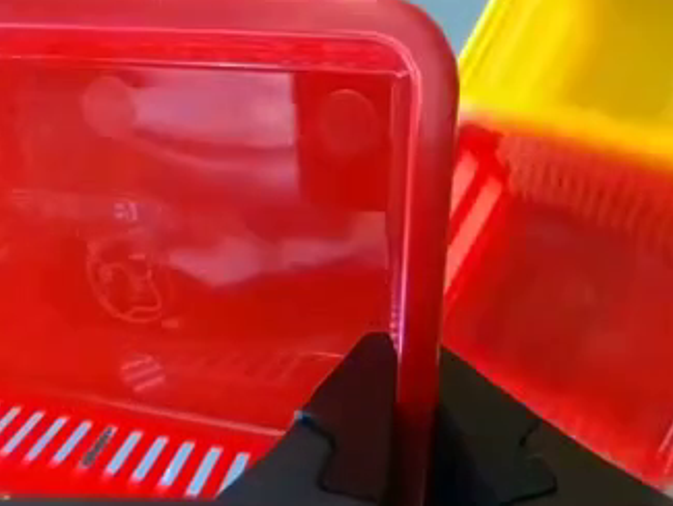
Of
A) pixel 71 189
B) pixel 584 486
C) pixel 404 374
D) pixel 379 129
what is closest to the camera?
pixel 584 486

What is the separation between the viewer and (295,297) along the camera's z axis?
16.8 cm

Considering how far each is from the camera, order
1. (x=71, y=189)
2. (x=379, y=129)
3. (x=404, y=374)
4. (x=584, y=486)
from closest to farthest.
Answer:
(x=584, y=486) → (x=404, y=374) → (x=379, y=129) → (x=71, y=189)

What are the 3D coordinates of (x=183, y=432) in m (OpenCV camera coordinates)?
(-0.041, 0.048, 0.182)

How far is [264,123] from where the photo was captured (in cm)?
15.5

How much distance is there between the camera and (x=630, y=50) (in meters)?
0.487

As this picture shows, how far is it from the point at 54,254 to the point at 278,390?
0.070 meters

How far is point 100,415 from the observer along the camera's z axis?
0.620 feet

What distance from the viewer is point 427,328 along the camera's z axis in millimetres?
80

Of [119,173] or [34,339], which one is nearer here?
[119,173]

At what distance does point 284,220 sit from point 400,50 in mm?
91

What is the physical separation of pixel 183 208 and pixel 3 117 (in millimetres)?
52

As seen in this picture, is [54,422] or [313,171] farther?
[54,422]

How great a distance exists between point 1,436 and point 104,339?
0.130ft

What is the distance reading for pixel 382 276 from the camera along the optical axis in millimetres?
160

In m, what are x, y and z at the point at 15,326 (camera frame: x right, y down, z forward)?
(-0.091, 0.021, 0.191)

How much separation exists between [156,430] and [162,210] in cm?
6.1

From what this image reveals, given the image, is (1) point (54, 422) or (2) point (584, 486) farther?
(1) point (54, 422)

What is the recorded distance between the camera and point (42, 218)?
0.584 feet

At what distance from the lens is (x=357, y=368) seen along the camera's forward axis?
0.090 meters

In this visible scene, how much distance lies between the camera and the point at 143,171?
0.548ft

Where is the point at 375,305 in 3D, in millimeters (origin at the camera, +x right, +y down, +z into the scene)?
(10, 13, 163)

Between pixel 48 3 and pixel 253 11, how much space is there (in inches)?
1.16
